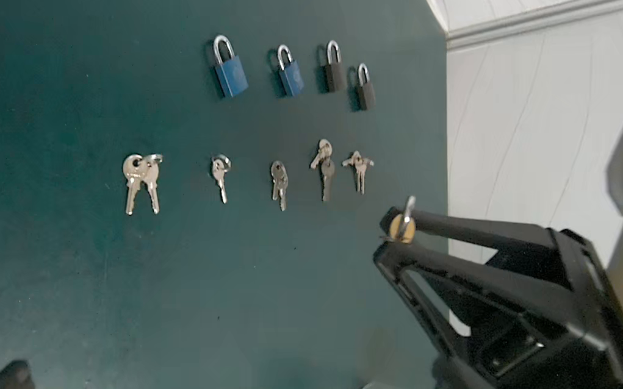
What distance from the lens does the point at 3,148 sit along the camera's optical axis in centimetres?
16.7

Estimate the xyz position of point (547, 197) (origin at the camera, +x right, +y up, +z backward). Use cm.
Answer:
(39.2, 0.2, -80.5)

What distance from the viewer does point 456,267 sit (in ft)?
0.714

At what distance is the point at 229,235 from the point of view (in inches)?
11.97

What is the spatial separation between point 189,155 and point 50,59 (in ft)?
0.345

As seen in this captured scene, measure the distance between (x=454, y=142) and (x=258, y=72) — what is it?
2.123 feet

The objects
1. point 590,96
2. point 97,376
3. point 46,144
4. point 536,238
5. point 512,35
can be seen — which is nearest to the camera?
point 46,144

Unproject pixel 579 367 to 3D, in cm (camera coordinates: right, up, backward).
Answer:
(10.8, -6.6, -20.5)

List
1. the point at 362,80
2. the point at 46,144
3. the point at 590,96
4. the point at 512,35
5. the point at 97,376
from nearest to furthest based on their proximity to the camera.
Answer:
the point at 46,144 < the point at 97,376 < the point at 362,80 < the point at 590,96 < the point at 512,35

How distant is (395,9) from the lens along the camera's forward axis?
0.636 meters

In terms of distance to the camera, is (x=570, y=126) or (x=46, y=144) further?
(x=570, y=126)

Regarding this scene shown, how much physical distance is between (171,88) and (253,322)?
0.179 meters

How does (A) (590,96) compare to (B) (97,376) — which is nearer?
(B) (97,376)

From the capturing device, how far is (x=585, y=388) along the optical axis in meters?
0.201

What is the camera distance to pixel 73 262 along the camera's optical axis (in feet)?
0.650

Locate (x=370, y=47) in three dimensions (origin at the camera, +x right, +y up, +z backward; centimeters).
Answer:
(7.3, 18.2, -54.9)

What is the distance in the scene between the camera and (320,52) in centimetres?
43.3

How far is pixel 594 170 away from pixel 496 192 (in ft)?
0.469

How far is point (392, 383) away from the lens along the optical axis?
559mm

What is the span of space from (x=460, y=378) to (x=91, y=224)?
0.611ft

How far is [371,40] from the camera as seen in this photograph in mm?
550

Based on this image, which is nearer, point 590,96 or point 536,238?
point 536,238

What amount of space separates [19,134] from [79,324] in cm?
9.6
